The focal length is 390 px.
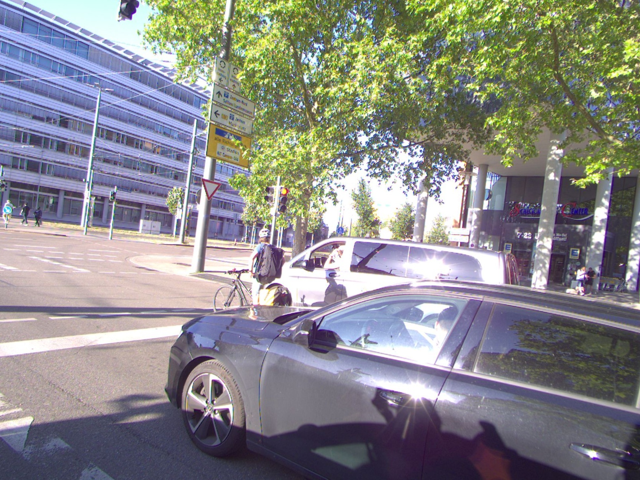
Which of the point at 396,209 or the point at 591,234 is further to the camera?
the point at 396,209

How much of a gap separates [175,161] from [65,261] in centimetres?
5891

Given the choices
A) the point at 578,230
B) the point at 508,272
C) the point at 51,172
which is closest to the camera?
the point at 508,272

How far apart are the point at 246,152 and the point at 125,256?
819 cm

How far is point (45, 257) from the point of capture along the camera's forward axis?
14.0m

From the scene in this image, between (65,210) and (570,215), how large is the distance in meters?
62.4

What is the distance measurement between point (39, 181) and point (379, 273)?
197ft

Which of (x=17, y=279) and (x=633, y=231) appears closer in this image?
(x=17, y=279)

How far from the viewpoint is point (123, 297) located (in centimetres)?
839

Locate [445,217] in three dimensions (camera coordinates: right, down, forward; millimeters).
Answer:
(16945, -2962, 53175)

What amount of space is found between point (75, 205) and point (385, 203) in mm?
44256

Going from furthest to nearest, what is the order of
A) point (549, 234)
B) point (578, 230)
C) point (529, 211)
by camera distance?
point (529, 211) → point (578, 230) → point (549, 234)

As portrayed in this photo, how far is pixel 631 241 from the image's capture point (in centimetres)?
3146

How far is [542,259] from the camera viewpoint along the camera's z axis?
889 inches

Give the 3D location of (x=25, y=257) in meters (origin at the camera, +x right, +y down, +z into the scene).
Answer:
(-9.54, 0.57, 12.99)

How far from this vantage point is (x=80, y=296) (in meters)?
7.92

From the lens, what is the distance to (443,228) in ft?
176

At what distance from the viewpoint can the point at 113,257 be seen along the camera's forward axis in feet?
58.0

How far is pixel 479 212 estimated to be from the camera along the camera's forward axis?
3475 cm

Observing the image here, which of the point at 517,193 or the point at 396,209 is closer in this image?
the point at 517,193

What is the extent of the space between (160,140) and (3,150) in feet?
69.3

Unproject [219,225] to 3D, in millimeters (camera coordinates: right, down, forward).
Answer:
(-20215, -2832, 79829)

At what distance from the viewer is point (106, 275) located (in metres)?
11.4
